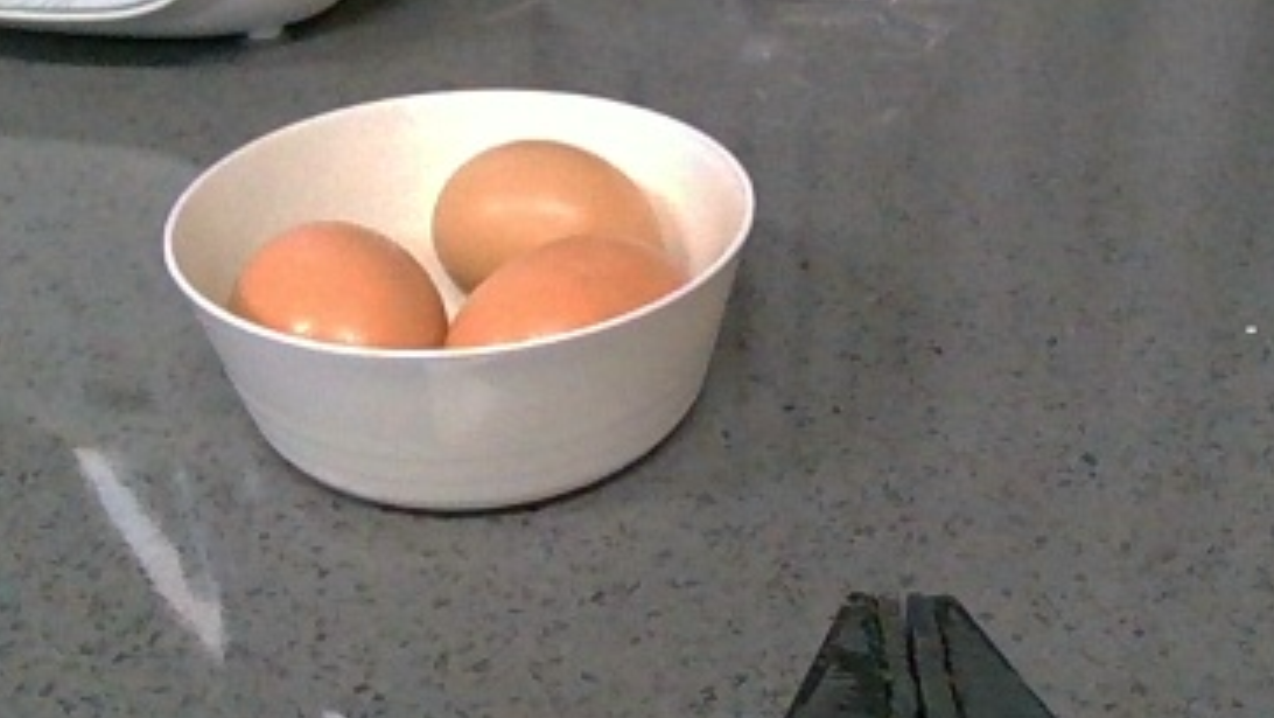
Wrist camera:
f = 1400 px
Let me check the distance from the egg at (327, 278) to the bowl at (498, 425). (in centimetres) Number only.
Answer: 4.7
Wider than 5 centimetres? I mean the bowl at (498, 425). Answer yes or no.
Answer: yes
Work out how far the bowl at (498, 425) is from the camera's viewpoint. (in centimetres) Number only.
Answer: 25.2
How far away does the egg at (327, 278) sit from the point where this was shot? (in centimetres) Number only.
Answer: 26.8
